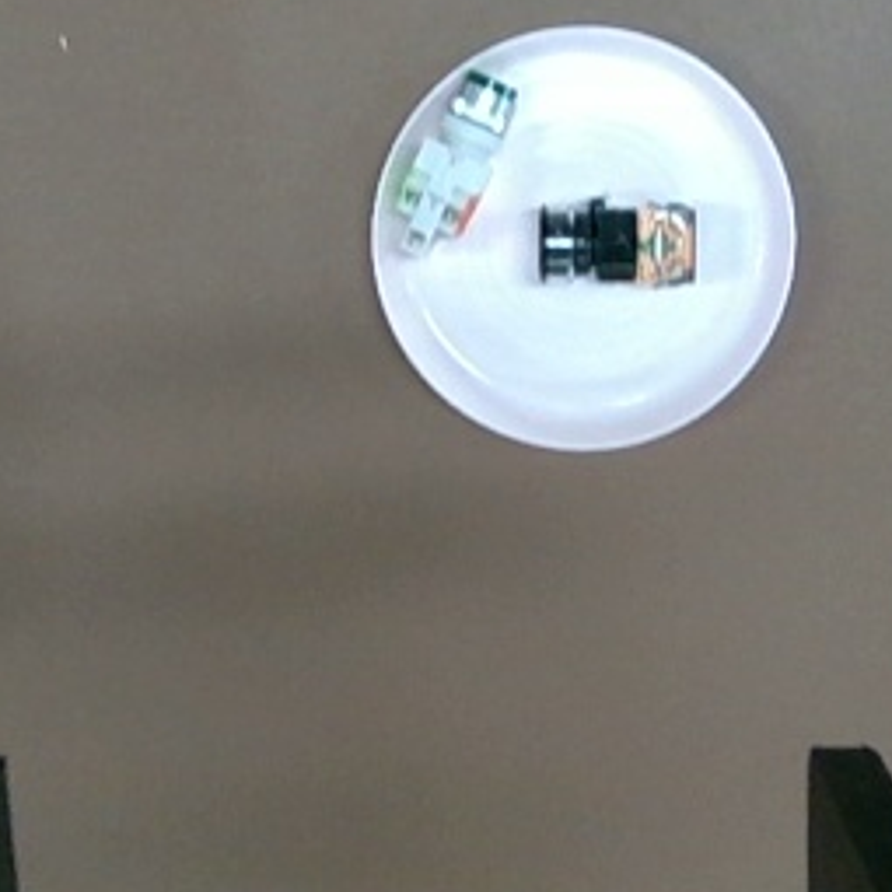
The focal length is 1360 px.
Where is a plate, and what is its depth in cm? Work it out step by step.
Position in the image: (564, 365)
Endpoints: (372, 237), (795, 237)
Size in the image = 795 - 372 = 423 px
Real size ~ 18.4 cm
Distance from the camera = focal length * real size / size in the image = 1360 * 18.4 / 423 = 59.2 cm
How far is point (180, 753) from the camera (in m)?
0.641
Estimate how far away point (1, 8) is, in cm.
61.5
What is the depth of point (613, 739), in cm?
62.5
